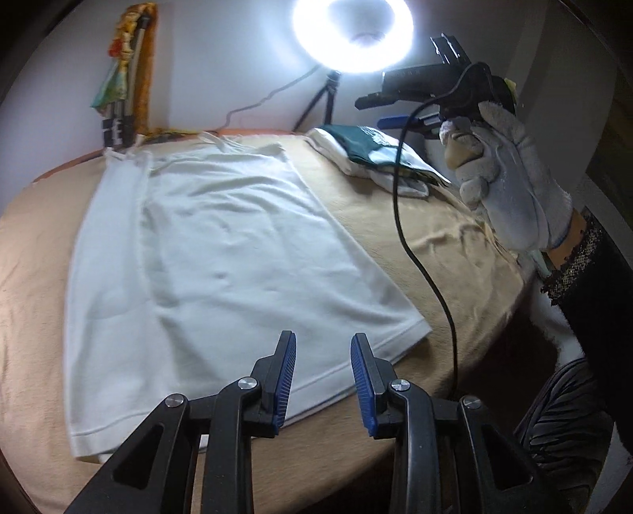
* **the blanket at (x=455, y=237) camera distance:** 0.359 meters.
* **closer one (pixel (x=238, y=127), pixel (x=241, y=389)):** Pixel (x=241, y=389).
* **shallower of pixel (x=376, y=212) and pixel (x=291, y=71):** Pixel (x=376, y=212).
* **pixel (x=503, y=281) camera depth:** 0.330 meters.
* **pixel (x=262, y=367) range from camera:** 0.087 meters.
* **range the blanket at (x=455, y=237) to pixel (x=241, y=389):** 0.395 meters.
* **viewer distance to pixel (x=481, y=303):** 0.269 meters.
